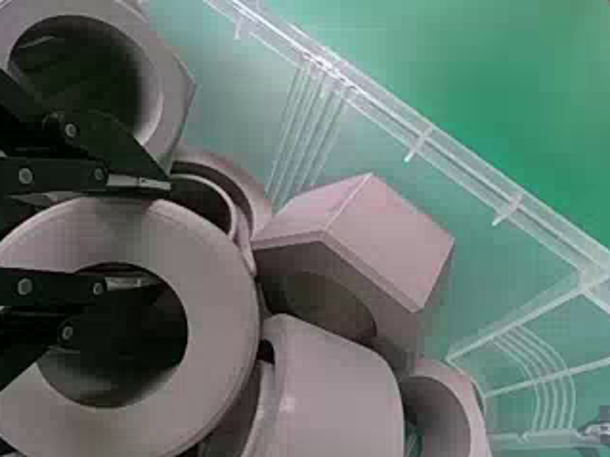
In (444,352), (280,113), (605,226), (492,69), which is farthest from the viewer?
(492,69)

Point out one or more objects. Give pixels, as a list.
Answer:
- thick gray ring [222, 326]

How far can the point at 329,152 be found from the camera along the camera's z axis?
0.668 ft

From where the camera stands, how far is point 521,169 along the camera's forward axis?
41.8 centimetres

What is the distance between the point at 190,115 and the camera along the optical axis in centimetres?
24.0

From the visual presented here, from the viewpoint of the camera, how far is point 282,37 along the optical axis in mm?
180

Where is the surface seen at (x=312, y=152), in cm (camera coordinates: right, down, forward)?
(0.4, -3.9, 20.9)

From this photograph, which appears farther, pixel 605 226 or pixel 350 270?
pixel 605 226

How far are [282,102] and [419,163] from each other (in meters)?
0.073

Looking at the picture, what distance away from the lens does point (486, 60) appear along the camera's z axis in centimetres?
51.5

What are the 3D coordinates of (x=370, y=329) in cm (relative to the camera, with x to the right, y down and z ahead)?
(2.9, 4.5, 18.2)

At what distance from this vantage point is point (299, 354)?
6.09 inches

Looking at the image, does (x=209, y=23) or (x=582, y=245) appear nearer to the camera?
(x=582, y=245)

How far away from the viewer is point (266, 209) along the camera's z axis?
232 mm

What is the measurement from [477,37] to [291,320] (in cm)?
52.6

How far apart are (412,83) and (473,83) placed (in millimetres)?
89

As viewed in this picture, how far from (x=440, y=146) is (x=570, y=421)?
14.4cm

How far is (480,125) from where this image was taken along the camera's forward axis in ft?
1.446
